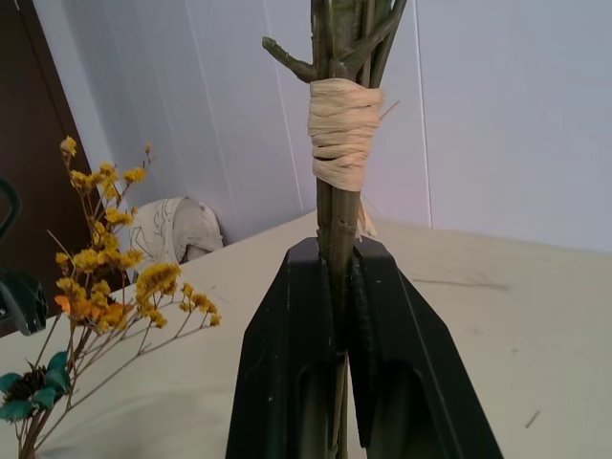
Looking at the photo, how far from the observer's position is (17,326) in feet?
0.716

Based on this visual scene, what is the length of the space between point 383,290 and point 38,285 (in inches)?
9.46

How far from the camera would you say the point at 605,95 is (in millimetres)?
431

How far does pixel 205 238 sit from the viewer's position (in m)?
1.206

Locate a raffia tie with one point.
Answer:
[343, 130]

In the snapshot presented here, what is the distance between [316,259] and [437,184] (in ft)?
2.031

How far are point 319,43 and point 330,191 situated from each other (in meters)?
0.029

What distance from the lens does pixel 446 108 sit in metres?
0.584

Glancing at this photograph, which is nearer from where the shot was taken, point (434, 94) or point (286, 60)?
point (286, 60)

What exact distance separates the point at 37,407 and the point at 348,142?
28.0 cm

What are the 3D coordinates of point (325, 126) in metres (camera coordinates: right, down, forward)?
(0.005, -0.020, 0.073)

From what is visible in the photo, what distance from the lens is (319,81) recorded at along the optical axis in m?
0.072

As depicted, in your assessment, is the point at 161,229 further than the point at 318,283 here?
Yes

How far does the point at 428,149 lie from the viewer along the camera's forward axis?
63.2 cm

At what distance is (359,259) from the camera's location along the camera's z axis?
0.259ft

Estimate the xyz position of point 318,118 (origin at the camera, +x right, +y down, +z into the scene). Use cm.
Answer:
(0.3, -2.2, 7.4)

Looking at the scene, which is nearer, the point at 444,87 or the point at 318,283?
the point at 318,283

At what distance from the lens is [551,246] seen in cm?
53.3
